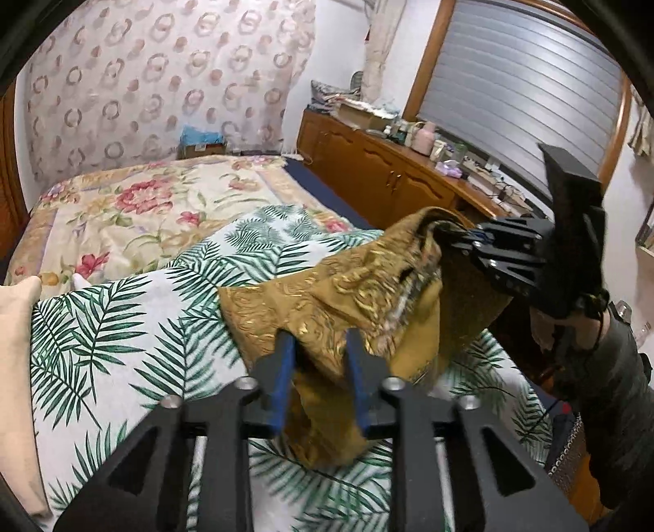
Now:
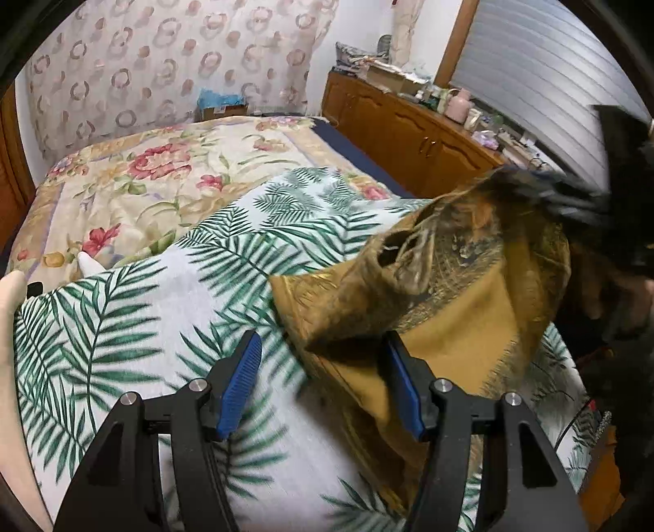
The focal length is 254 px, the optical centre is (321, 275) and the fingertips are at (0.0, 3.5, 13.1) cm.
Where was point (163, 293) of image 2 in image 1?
[149, 297]
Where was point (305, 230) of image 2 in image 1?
[248, 257]
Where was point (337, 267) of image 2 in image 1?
[267, 283]
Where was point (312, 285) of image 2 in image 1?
[245, 293]
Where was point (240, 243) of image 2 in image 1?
[202, 266]
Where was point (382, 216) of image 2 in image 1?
[313, 246]
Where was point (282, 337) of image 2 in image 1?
[224, 327]
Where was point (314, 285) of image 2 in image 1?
[247, 293]
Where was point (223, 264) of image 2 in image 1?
[189, 280]
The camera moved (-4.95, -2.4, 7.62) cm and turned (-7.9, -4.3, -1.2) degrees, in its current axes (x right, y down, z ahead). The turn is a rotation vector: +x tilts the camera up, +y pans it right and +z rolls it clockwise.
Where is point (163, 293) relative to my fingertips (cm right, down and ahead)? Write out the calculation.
In image 1: (149, 297)
Lens distortion: too large to triangulate
Estimated depth ~ 15.0 cm
Right of the camera ~ -10.9 cm
Down from the camera ~ 1.2 cm
From the fingertips = (right, down, depth) - fingertips = (-10.9, 1.2, 15.0) - (0.0, 3.5, 13.1) = (-10.9, -2.3, 1.9) cm
Would the fingertips close on that exact spot? no
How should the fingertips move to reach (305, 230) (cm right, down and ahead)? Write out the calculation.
In image 1: (248, 257)
Lens distortion: too large to triangulate
Estimated depth ~ 21.6 cm
Right of the camera = (x - centre x) * depth / focal length = (305 - 321) * 21.6 / 254 = -1.4 cm
Down from the camera = (y - centre y) * depth / focal length = (230 - 275) * 21.6 / 254 = -3.8 cm
From the fingertips = (right, down, depth) - fingertips = (-1.4, -3.8, 21.6) - (0.0, 3.5, 13.1) = (-1.4, -7.3, 8.5) cm
Would the fingertips close on that exact spot? no
